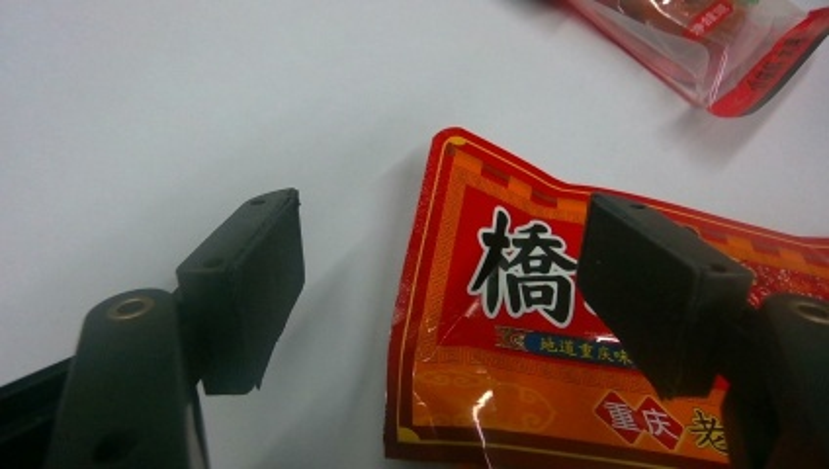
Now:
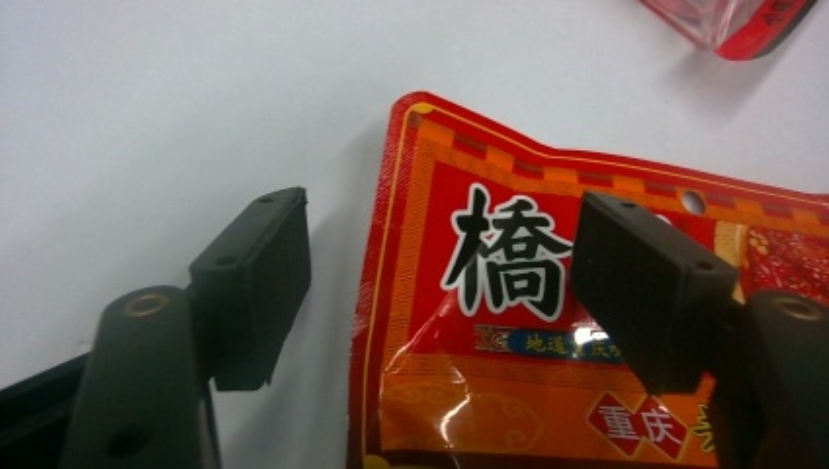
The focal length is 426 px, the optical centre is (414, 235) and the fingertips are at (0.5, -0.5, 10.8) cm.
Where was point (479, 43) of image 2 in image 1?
[503, 93]
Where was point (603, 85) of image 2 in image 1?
[609, 133]
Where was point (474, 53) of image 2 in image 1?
[498, 101]
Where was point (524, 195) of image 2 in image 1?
[540, 220]
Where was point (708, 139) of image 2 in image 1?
[703, 186]
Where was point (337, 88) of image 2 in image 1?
[382, 123]
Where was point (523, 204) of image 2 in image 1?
[538, 227]
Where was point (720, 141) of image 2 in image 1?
[713, 188]
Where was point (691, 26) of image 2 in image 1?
[686, 88]
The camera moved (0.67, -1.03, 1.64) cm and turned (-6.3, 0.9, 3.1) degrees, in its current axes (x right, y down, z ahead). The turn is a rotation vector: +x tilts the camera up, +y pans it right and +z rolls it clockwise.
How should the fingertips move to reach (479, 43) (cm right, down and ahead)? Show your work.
Same point in image 1: (503, 93)
Lens distortion: small
Without the rotation = (503, 93) rotated by (6.3, -0.9, -3.1) degrees = (490, 35)
Disparity in x = 490 - 479 = 11 px
Pixels from centre = 490 - 414 = 76 px
Depth = (focal length * move right - pixels from centre * move ahead) / disparity = (426 * 0.67 - 76 * 1.64) / 11 = (285.42 - 124.64) / 11 = 160.78 / 11 = 14.6 cm
Right of the camera = (x - centre x) * depth / focal length = (479 - 414) * 14.6 / 426 = 2.2 cm
Down from the camera = (y - centre y) * depth / focal length = (43 - 235) * 14.6 / 426 = -6.6 cm
From the fingertips = (right, down, depth) - fingertips = (2.2, -6.6, 14.6) - (0.5, -0.5, 10.8) = (1.7, -6.1, 3.8) cm
Is that point where the fingertips would close? no
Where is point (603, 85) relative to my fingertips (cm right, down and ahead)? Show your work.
Same point in image 1: (609, 133)
Lens distortion: small
Without the rotation = (609, 133) rotated by (6.3, -0.9, -3.1) degrees = (600, 72)
Disparity in y = 72 - 85 = -13 px
Pixels from centre = 72 - 235 = -163 px
Depth = (focal length * move down - pixels from centre * move ahead) / disparity = (426 * (-1.03) - (-163) * 1.64) / (-13) = (-438.78 - (-267.32)) / (-13) = -171.46 / (-13) = 13.2 cm
Right of the camera = (x - centre x) * depth / focal length = (603 - 414) * 13.2 / 426 = 5.9 cm
Down from the camera = (y - centre y) * depth / focal length = (85 - 235) * 13.2 / 426 = -4.6 cm
From the fingertips = (right, down, depth) - fingertips = (5.9, -4.6, 13.2) - (0.5, -0.5, 10.8) = (5.4, -4.1, 2.4) cm
Is that point where the fingertips would close? no
